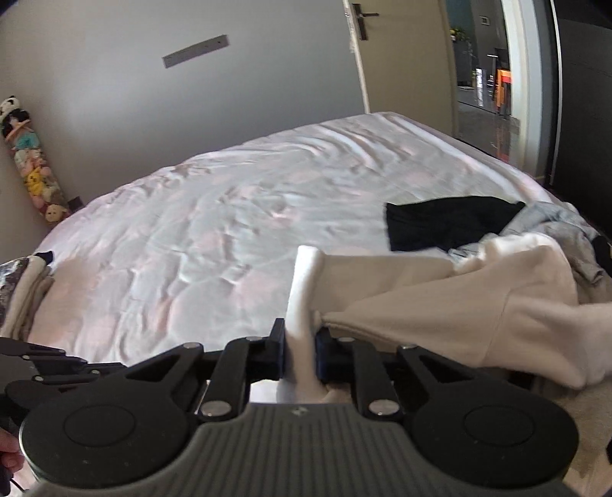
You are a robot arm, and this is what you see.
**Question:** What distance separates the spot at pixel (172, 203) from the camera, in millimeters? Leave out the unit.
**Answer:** 769

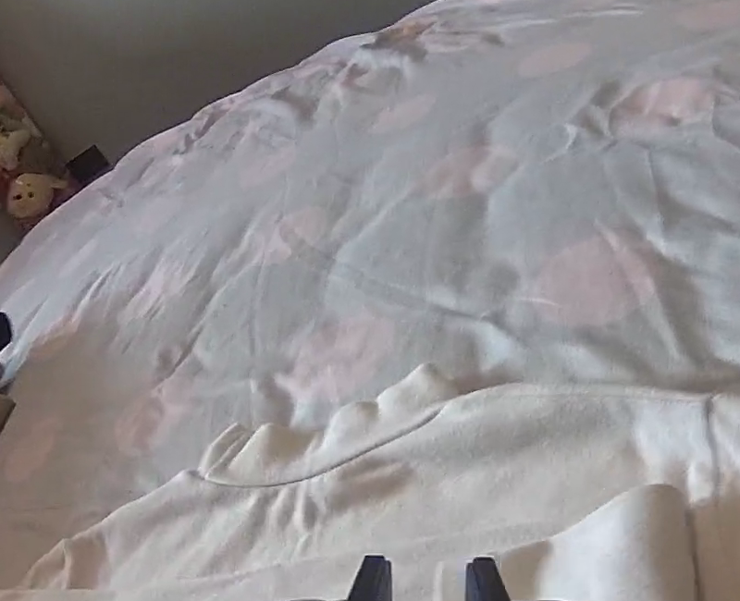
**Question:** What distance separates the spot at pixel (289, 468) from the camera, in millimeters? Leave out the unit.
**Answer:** 337

